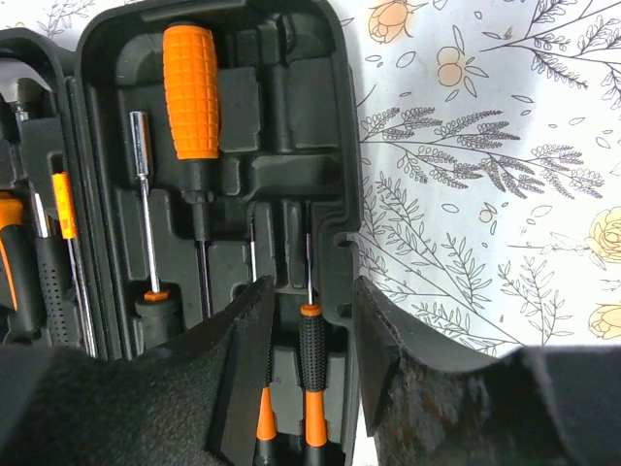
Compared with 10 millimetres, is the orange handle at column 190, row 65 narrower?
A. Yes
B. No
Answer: B
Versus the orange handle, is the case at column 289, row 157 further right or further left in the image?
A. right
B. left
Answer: A
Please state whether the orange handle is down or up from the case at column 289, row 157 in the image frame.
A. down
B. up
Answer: B
